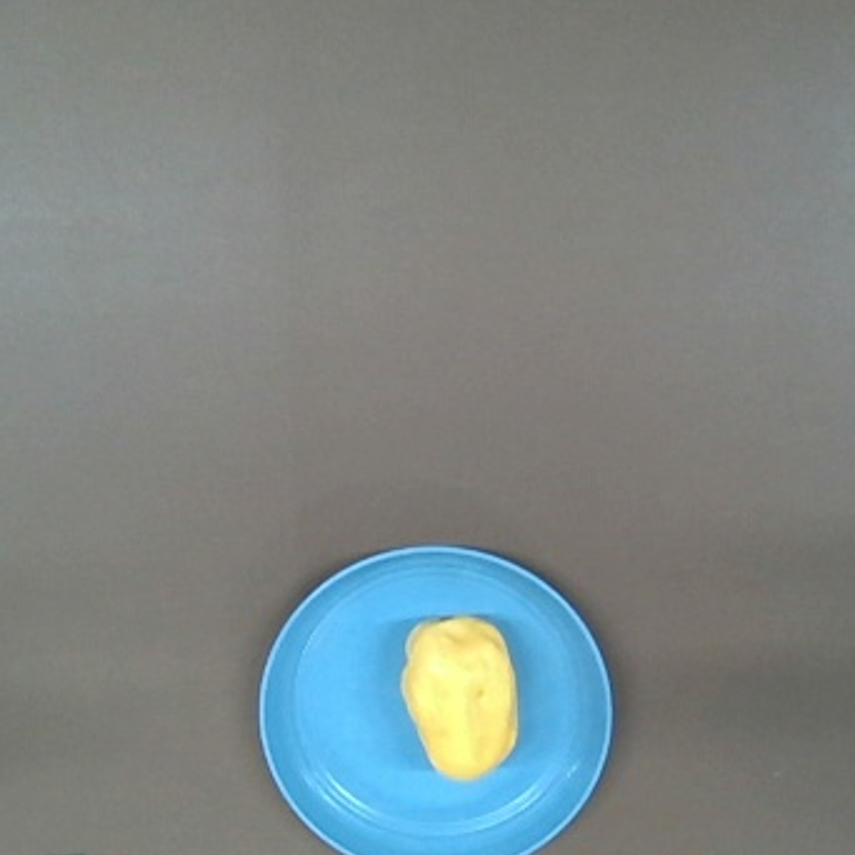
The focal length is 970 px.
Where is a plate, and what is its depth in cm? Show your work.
Location: (341, 741)
Edge pixels: (258, 712), (613, 712)
Size in pixels = 613 − 258 = 355 px
Actual size ≈ 20.0 cm
Distance = focal length × actual size / size in pixels = 970 × 20.0 / 355 = 54.6 cm
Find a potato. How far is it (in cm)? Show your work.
Location: (461, 693)
Edge pixels: (448, 617), (475, 777)
Size in pixels = √((475 − 448)² + (777 − 617)²) = 162 px
Actual size ≈ 8.8 cm
Distance = focal length × actual size / size in pixels = 970 × 8.8 / 162 = 52.7 cm
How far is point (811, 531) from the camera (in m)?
0.540
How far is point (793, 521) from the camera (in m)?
0.539
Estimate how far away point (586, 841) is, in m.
0.578
